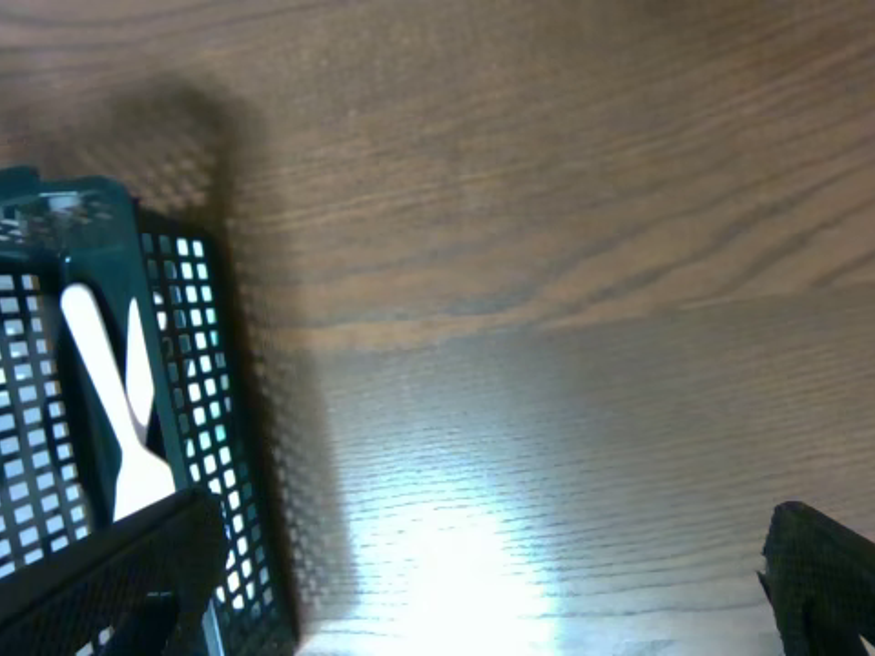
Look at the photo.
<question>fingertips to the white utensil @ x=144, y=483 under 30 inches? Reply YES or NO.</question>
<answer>YES</answer>
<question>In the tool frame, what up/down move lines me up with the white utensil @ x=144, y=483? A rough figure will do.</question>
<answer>down: 6 inches</answer>
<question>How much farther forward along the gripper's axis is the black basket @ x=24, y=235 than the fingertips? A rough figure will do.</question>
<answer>9 inches</answer>
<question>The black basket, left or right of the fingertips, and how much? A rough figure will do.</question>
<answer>left: 9 inches</answer>
